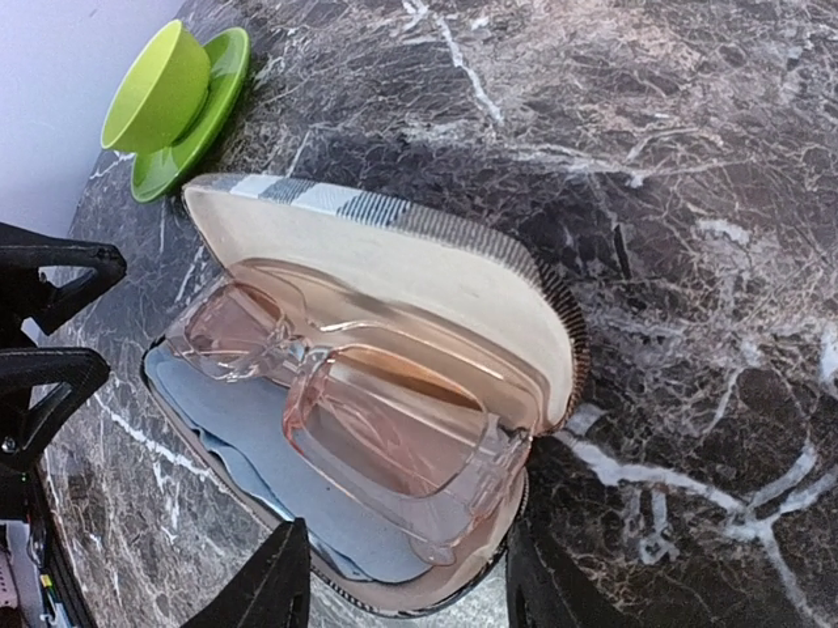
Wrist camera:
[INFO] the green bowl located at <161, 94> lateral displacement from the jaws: 16.5 cm left
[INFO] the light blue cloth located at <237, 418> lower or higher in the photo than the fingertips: higher
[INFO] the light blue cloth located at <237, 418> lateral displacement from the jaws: 5.8 cm left
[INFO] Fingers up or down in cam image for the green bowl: up
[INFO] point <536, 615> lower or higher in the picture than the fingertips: lower
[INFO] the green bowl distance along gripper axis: 22.0 cm
